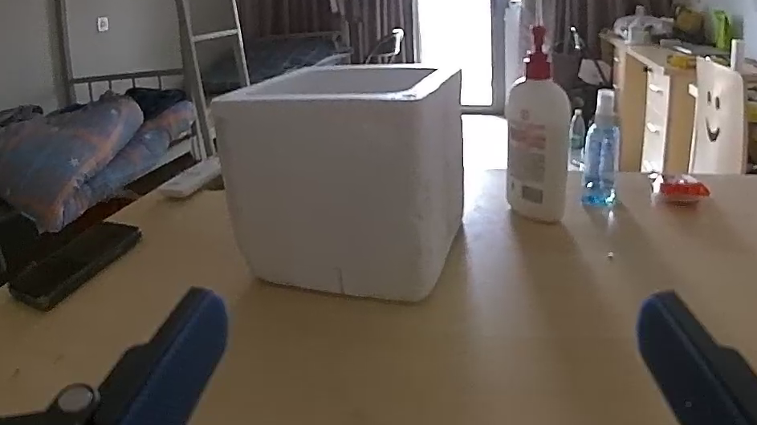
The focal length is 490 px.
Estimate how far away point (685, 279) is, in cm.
37.5
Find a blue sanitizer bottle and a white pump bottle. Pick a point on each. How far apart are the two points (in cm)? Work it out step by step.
Blue sanitizer bottle: pixel (600, 160), depth ≈ 52.0 cm
White pump bottle: pixel (538, 140), depth ≈ 47.0 cm
Gap in the image plane ≈ 8.5 cm
Depth gap = 52.0 - 47.0 = 5.0 cm
Distance = sqrt(gap in the image plane^2 + depth gap^2) = sqrt(8.5^2 + 5.0^2) = 9.9 cm
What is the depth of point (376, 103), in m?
0.324
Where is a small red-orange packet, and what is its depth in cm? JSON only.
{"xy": [681, 192], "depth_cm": 50.6}
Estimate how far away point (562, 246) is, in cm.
45.0
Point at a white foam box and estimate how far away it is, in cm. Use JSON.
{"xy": [347, 180], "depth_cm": 34.5}
